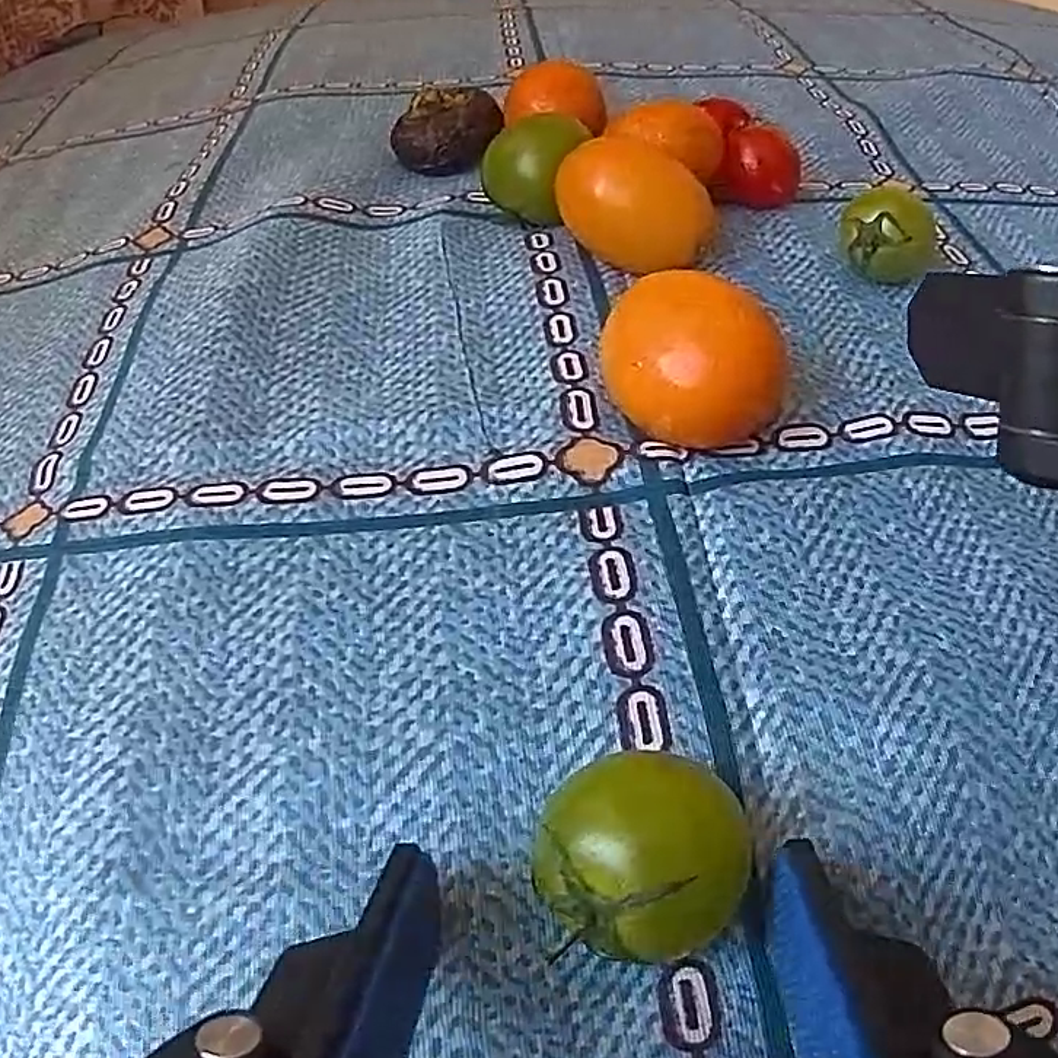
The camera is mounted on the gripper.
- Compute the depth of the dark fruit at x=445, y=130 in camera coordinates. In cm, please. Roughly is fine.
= 26
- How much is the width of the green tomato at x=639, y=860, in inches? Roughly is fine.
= 1
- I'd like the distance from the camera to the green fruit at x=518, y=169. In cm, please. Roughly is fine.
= 23
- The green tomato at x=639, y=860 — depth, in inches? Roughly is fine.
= 4
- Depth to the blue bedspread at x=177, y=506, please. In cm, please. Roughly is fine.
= 17
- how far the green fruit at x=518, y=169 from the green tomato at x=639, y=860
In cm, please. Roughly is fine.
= 21
